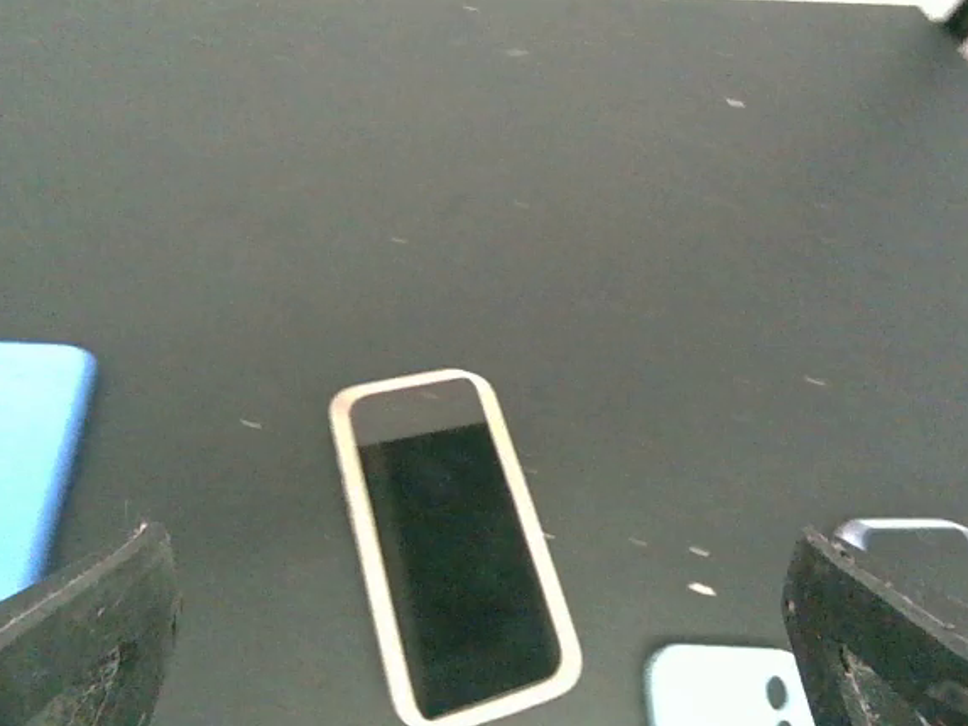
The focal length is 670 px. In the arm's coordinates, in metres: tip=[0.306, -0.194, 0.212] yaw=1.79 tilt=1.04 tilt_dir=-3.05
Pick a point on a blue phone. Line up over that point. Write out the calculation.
Blue phone: pixel (12, 400)
Going straight down, the gripper lands at: (376, 701)
Offset right in the image ~ -0.171 m
Offset up in the image ~ 0.111 m
Image right, in the arm's axes = (cos(yaw), sin(yaw)) = (cos(1.79), sin(1.79)) = (-0.217, 0.976)
Image up, in the arm's axes = (-sin(yaw), cos(yaw)) = (-0.976, -0.217)
Move = offset right * image right + offset up * image up = -0.171 * (-0.217, 0.976) + 0.111 * (-0.976, -0.217) = (-0.071, -0.191) m
Goal = tip + move = (0.306, -0.194) + (-0.071, -0.191) = (0.235, -0.385) m
Distance to move = sqrt((-0.071)**2 + (-0.191)**2) = 0.204 m
Lined up to begin with (within 0.02 m)? 0.204 >= 0.02, so no
